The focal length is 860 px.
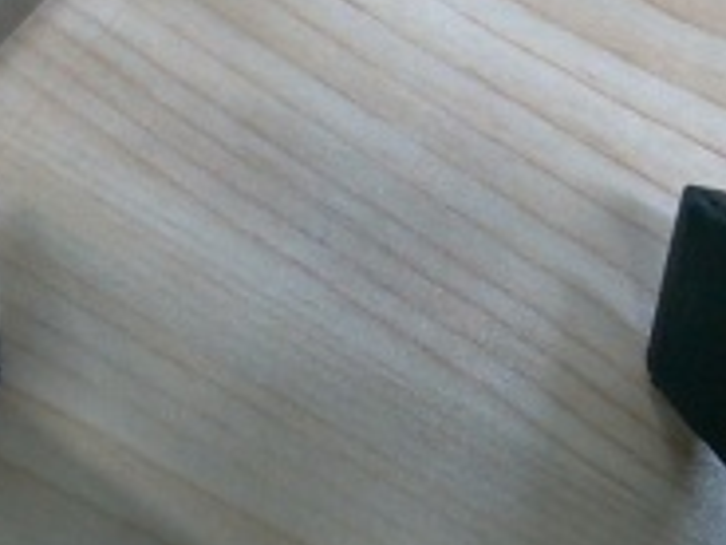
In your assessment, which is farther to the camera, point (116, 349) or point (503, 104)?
point (503, 104)

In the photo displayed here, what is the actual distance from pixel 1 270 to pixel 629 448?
0.077 meters

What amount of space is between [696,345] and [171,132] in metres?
0.068

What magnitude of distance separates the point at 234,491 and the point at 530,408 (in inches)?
1.40

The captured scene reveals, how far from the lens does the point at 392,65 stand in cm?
12.2

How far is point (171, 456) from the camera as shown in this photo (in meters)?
0.097

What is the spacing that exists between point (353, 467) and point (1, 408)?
0.041 metres

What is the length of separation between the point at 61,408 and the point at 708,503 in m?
0.073

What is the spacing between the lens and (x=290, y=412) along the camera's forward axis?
101 mm

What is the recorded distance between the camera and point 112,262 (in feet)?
0.345

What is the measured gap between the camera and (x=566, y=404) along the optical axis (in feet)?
0.347

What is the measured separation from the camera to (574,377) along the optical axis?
0.351ft

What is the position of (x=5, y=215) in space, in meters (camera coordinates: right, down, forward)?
(-0.046, -0.007, 0.106)

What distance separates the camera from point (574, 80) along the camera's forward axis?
12.4 centimetres

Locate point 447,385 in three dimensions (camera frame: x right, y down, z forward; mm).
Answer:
(9, 13, 105)

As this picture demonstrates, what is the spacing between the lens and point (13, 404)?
9.7 cm

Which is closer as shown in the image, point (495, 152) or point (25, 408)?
point (25, 408)

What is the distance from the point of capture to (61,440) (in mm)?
96

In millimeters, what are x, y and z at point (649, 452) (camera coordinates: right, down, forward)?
(32, 20, 105)

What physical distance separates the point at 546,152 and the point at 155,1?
2.35 inches
